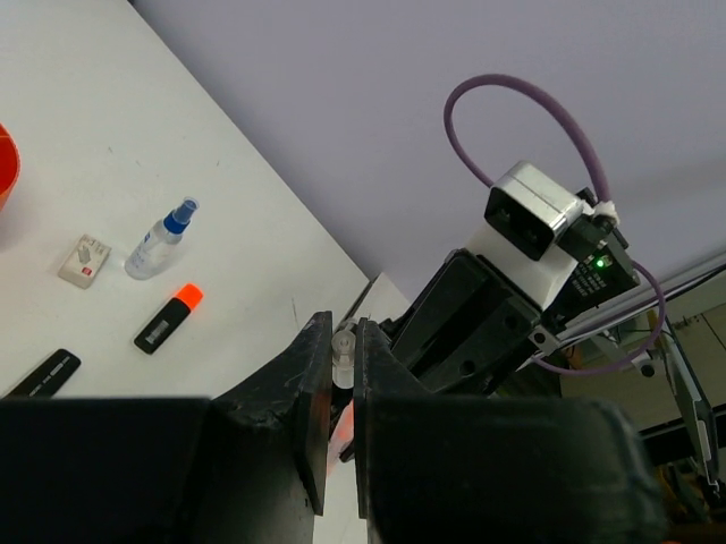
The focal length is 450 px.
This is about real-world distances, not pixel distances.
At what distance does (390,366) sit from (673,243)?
2.632 feet

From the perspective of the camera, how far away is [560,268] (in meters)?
0.239

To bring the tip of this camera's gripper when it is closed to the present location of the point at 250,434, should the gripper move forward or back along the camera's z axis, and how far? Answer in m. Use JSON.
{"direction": "back", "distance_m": 0.108}

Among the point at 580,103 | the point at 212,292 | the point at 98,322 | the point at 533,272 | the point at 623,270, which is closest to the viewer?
the point at 533,272

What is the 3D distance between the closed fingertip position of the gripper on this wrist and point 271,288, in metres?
0.538

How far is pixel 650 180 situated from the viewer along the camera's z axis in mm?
692

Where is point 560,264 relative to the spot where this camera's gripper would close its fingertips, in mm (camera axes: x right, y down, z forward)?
(112, -23, 89)

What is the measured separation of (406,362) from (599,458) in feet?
0.699

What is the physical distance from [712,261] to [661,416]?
2901 millimetres

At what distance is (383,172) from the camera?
0.828 metres

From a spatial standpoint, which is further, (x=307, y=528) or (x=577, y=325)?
(x=577, y=325)

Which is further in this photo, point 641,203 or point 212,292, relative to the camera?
point 641,203

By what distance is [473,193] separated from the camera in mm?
793

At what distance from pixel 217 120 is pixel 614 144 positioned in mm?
668

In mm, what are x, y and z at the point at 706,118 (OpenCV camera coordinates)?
(493, -227, 633)

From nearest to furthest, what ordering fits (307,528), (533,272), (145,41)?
1. (307,528)
2. (533,272)
3. (145,41)

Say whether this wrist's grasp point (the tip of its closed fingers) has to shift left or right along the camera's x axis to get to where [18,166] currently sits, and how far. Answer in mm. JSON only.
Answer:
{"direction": "left", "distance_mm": 291}

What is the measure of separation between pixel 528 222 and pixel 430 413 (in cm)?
21.1

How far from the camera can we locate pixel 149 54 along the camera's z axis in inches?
29.65

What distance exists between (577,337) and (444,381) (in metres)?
0.662

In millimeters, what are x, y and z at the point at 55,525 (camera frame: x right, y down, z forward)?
(-20, 16, 29)

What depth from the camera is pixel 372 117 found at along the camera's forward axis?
31.13 inches

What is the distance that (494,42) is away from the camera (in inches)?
26.90

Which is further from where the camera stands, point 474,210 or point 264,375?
point 474,210

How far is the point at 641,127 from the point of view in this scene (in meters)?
0.664

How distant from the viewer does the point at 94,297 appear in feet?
1.531

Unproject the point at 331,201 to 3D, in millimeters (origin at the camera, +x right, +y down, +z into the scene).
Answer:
(-62, -148, 883)
